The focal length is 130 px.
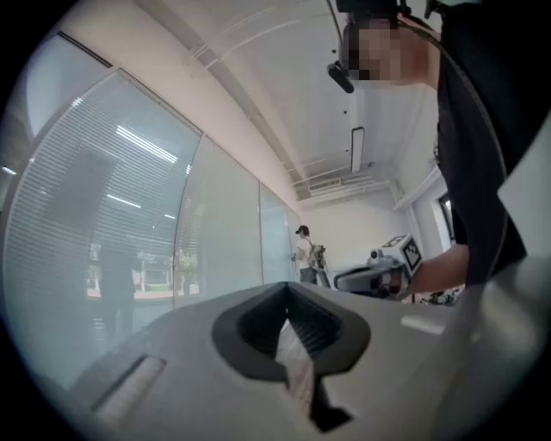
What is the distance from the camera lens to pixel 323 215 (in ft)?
12.13

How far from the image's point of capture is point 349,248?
3.14 meters

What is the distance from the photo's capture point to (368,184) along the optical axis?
294.9cm

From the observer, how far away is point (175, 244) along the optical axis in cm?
70.2

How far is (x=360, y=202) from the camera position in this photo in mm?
3308

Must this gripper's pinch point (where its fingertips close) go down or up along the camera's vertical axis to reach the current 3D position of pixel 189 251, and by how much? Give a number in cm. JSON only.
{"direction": "down", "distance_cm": 16.8}

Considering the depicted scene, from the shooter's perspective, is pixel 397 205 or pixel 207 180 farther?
pixel 397 205

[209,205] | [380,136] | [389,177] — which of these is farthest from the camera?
[389,177]

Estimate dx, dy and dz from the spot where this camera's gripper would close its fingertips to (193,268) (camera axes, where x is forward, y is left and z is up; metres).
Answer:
(0.666, 0.611, -0.288)

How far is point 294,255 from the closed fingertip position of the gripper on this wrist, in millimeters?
2290

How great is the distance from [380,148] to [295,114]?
6.929ft

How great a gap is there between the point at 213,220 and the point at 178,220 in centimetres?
30.8

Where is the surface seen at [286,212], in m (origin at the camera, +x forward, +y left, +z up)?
(2.741, -0.134, 0.150)

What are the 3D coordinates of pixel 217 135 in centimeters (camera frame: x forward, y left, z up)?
(122.4, 69.9, 93.7)

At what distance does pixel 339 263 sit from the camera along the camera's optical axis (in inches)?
123.13

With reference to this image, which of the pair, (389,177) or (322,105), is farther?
(389,177)

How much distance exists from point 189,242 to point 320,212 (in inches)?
138.20

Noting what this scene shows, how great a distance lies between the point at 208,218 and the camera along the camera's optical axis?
100.4cm

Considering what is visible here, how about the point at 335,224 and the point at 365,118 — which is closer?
the point at 365,118

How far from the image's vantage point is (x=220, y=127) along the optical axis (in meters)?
1.29

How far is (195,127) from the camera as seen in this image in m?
0.95

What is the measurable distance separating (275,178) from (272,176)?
0.10 meters

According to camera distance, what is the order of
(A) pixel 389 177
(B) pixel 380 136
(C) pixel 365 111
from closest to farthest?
(C) pixel 365 111
(B) pixel 380 136
(A) pixel 389 177

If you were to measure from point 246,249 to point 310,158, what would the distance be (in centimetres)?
265.9

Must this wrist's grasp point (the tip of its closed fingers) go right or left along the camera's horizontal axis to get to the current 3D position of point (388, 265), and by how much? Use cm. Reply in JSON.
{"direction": "right", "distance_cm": 19.8}

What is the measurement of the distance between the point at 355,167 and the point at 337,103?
4.199 ft

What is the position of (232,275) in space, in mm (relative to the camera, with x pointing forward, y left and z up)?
(1088, 435, -508)
